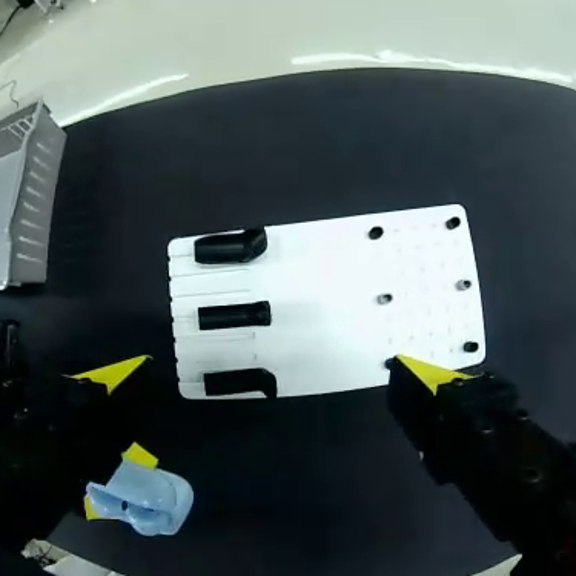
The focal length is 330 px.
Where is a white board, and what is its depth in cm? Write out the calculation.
Location: (347, 281)
Opposite edges: (315, 220), (335, 392)
Apparent size = √((335 - 315)² + (392 - 220)²) = 173 px
Physical size ≈ 15.9 cm
Distance = focal length × physical size / apparent size = 330 × 15.9 / 173 = 30.3 cm
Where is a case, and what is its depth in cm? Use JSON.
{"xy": [140, 503], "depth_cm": 8.7}
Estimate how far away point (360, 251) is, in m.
0.290
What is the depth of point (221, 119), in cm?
34.1
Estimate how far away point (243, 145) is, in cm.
33.0
